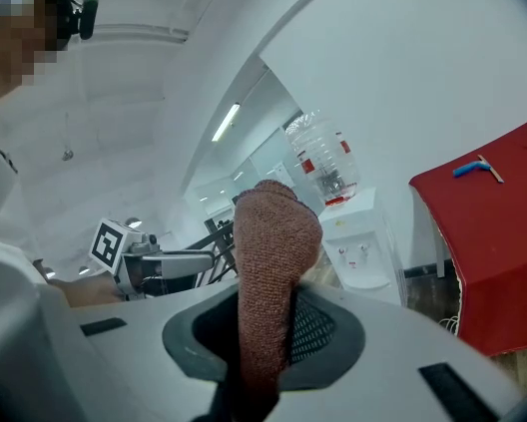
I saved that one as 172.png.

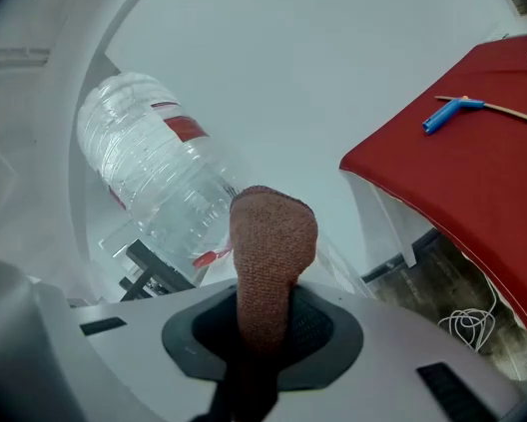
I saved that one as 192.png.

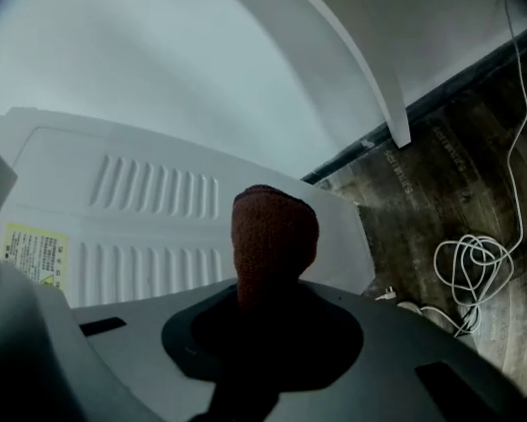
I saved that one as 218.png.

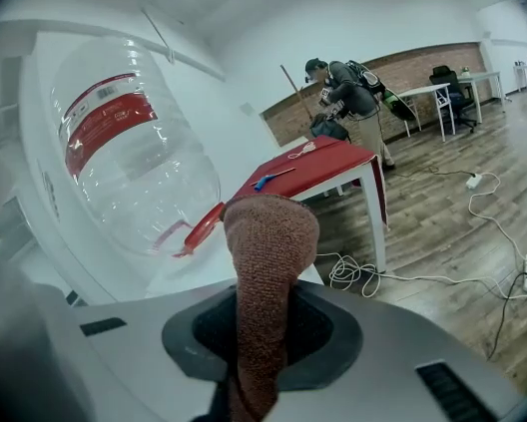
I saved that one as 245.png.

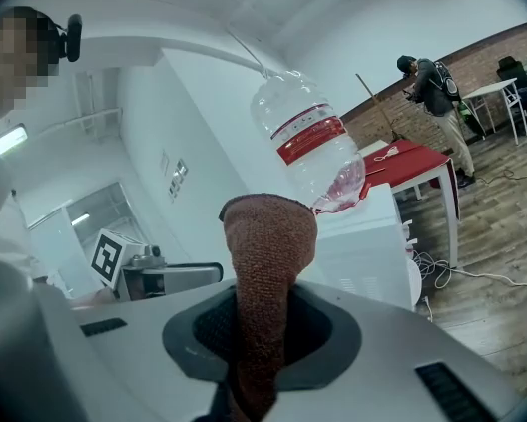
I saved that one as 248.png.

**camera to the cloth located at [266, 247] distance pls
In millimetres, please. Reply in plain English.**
Approximately 87 mm.

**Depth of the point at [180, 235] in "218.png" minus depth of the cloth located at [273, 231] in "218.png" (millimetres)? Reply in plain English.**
The point at [180, 235] in "218.png" is 45 mm farther back.

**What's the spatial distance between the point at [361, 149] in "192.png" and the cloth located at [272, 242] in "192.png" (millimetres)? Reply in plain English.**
Best guess: 542 mm.

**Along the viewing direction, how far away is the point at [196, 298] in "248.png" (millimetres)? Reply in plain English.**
Around 72 mm.

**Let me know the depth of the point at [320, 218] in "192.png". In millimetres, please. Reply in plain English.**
Roughly 635 mm from the viewpoint.

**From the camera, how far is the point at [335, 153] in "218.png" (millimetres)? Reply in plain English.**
510 mm, roughly.

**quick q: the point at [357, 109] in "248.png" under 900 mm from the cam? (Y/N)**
N.

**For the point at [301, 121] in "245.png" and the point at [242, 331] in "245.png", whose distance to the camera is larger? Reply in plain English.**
The point at [301, 121] in "245.png" is further away.

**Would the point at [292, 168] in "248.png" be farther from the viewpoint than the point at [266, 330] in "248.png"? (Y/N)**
Y.

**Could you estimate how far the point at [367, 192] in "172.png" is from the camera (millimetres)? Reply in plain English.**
About 628 mm.

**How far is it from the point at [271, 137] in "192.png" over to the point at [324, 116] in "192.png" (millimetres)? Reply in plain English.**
Straight line: 207 mm.

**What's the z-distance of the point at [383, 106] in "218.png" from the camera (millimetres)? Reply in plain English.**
About 271 mm from the camera.

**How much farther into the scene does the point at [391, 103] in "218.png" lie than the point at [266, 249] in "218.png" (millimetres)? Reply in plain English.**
It's 157 mm farther away.

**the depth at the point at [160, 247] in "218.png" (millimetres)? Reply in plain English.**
That's 117 mm.

